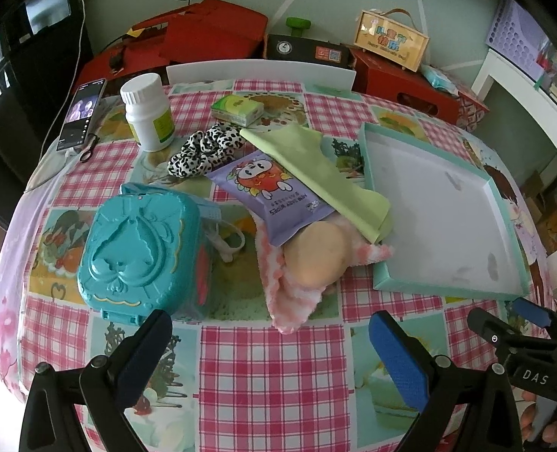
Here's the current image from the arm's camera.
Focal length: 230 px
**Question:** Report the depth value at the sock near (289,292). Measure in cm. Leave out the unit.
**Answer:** 17.3

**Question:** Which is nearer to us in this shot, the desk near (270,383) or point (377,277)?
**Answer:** desk near (270,383)

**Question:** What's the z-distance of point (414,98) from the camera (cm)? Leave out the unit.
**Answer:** 46.8

